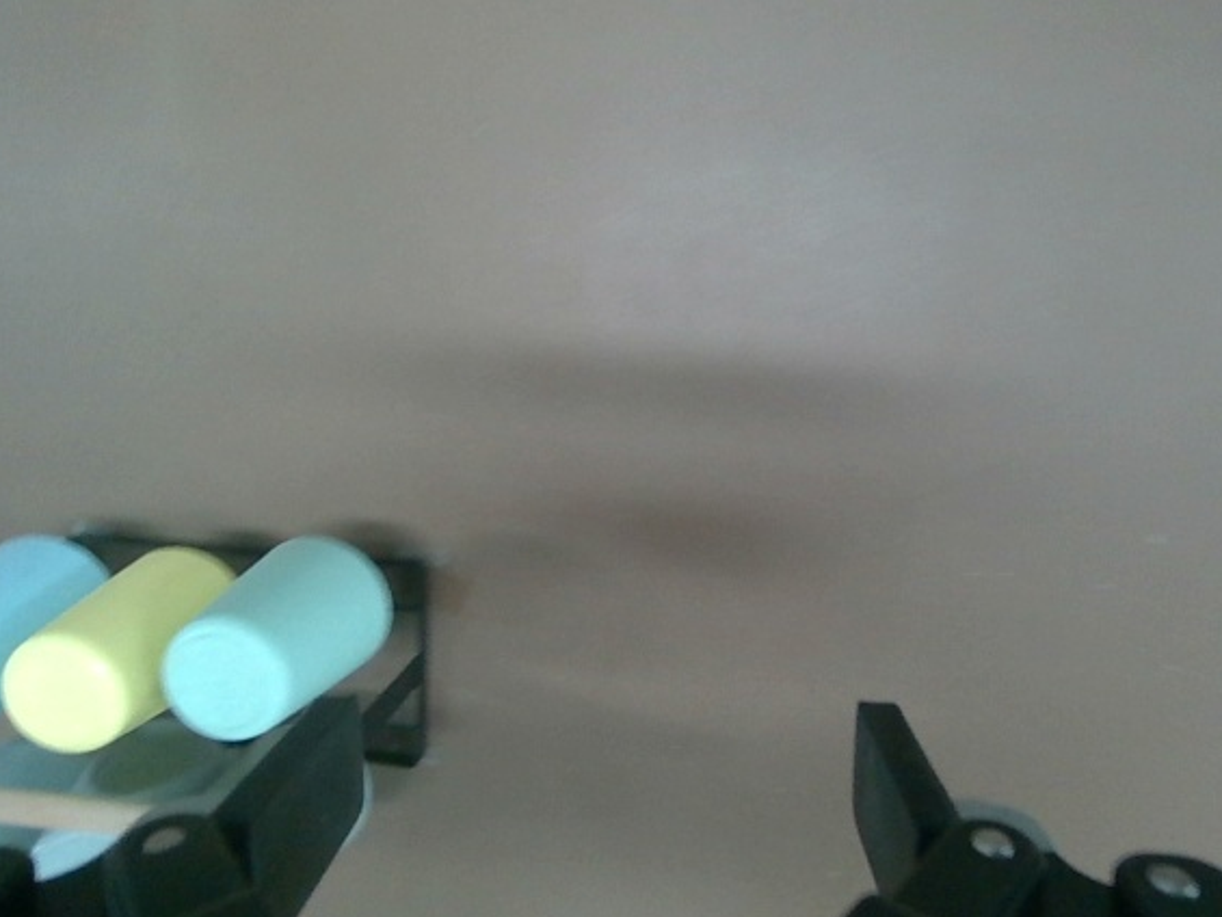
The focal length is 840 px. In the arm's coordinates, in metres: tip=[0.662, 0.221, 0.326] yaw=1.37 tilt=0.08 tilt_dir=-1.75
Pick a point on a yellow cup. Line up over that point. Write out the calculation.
Yellow cup: pixel (78, 684)
Going straight down, the gripper lands at: (694, 452)
Error right in the image ≈ -0.257 m
Error up in the image ≈ -0.073 m
Image right, in the arm's axes = (cos(yaw), sin(yaw)) = (cos(1.37), sin(1.37)) = (0.199, 0.980)
Image up, in the arm's axes = (-sin(yaw), cos(yaw)) = (-0.980, 0.199)
Move = error right · image right + error up · image up = -0.257 · (0.199, 0.980) + (-0.073) · (-0.980, 0.199) = (0.020, -0.266) m
Goal = tip + move = (0.662, 0.221) + (0.020, -0.266) = (0.682, -0.045) m
Length of the move = √(0.020² + (-0.266)²) = 0.267 m
Lined up before the move (within 0.02 m)? 0.267 ≥ 0.02, so no
